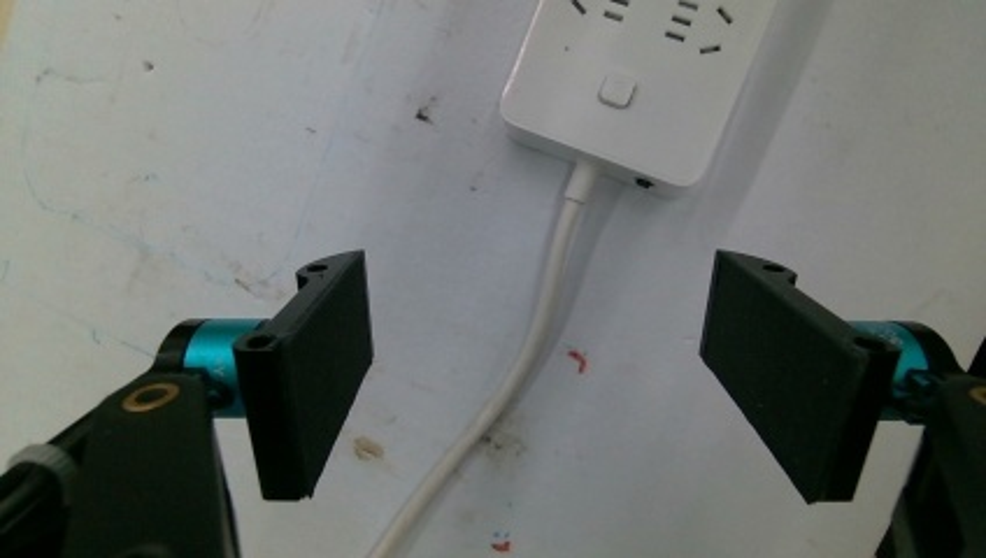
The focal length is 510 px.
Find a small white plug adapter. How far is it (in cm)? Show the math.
Location: (629, 75)
Endpoints: (530, 28), (733, 103)
Apparent size = √((733 − 530)² + (103 − 28)²) = 216 px
Actual size ≈ 8.4 cm
Distance = focal length × actual size / apparent size = 510 × 8.4 / 216 = 19.8 cm
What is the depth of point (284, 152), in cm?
25.2
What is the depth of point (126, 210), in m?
0.27
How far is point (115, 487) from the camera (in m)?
0.05
